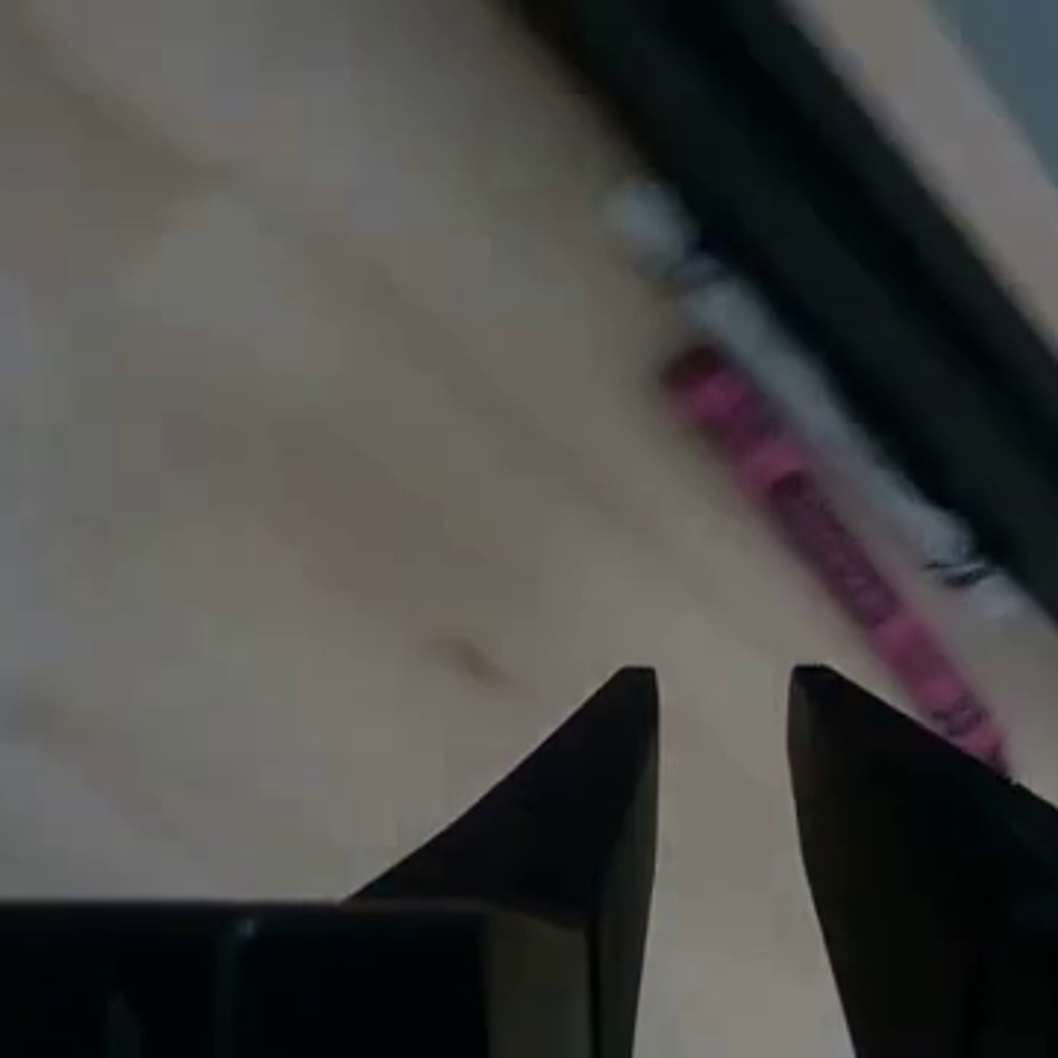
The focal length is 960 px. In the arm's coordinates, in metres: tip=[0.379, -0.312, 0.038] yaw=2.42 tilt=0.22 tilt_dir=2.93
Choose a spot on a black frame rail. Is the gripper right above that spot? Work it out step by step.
Black frame rail: at (985, 324)
Going straight down, the gripper lands at: (667, 601)
Gap right in the picture: about 0.037 m
Gap up in the picture: about 0.040 m
Picture right, in the arm's axes = (cos(yaw), sin(yaw)) = (cos(2.42), sin(2.42)) = (-0.751, 0.661)
Picture up, in the arm's axes = (-sin(yaw), cos(yaw)) = (-0.661, -0.751)
Move = gap right * picture right + gap up * picture up = 0.037 * (-0.751, 0.661) + 0.040 * (-0.661, -0.751) = (-0.054, -0.006) m
Goal = tip + move = (0.379, -0.312) + (-0.054, -0.006) = (0.325, -0.318) m
Length of the move = sqrt((-0.054)^2 + (-0.006)^2) = 0.054 m
Lined up (within 0.02 m)? 0.054 >= 0.02, so no
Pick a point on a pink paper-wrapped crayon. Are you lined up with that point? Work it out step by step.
Pink paper-wrapped crayon: at (824, 559)
Going straight down, the gripper lands at: (667, 601)
Gap right in the picture: about 0.024 m
Gap up in the picture: about 0.005 m
Picture right, in the arm's axes = (cos(yaw), sin(yaw)) = (cos(2.42), sin(2.42)) = (-0.751, 0.661)
Picture up, in the arm's axes = (-sin(yaw), cos(yaw)) = (-0.661, -0.751)
Move = gap right * picture right + gap up * picture up = 0.024 * (-0.751, 0.661) + 0.005 * (-0.661, -0.751) = (-0.021, 0.012) m
Goal = tip + move = (0.379, -0.312) + (-0.021, 0.012) = (0.358, -0.300) m
Length of the move = sqrt((-0.021)^2 + 0.012^2) = 0.024 m
Lined up (within 0.02 m)? 0.024 >= 0.02, so no
